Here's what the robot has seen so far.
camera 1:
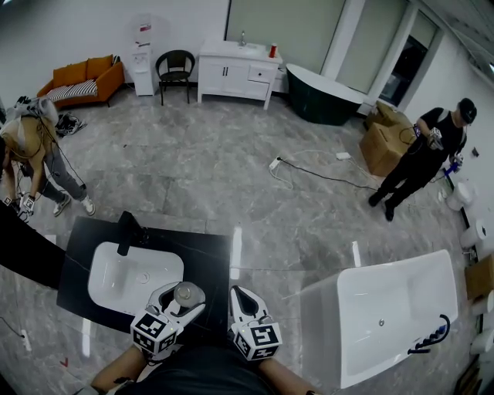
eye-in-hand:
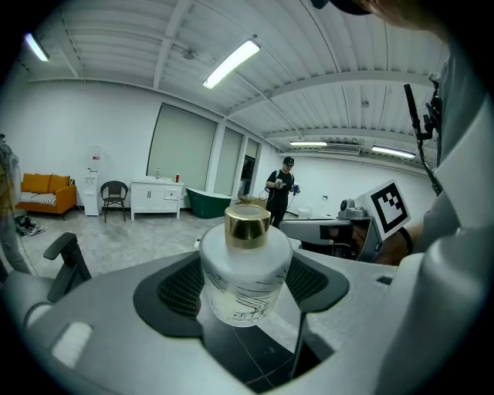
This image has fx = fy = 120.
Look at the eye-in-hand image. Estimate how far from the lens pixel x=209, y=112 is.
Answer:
2.77 m
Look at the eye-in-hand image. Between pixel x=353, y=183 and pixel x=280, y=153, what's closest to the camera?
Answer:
Pixel x=353, y=183
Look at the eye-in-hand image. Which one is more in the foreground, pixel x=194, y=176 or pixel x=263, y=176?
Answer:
Pixel x=194, y=176
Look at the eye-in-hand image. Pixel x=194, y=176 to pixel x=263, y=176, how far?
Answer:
2.77 m
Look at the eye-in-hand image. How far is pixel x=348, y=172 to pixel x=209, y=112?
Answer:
5.01 m
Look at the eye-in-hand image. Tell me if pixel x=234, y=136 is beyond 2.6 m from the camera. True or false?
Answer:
True
